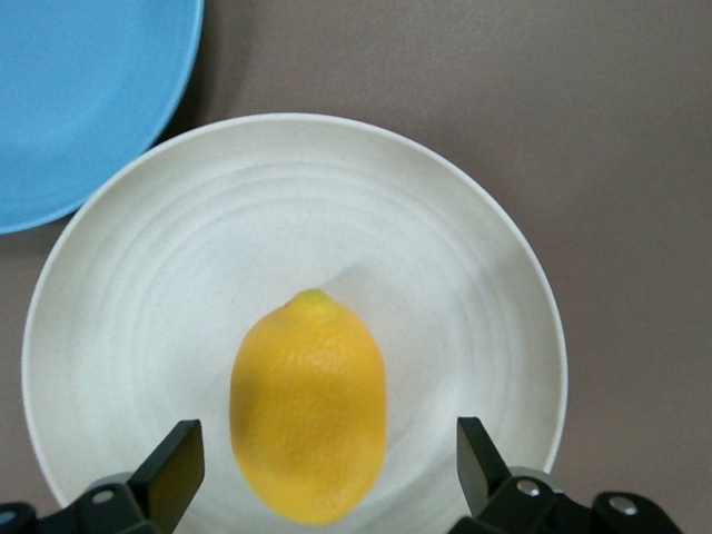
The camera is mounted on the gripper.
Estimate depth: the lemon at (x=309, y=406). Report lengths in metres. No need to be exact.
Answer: Around 0.15 metres.
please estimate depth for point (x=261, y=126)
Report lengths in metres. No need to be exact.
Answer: 0.16 metres from the camera.
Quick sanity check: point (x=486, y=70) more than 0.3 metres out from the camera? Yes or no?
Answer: no
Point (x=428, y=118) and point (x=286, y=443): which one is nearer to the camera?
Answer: point (x=286, y=443)
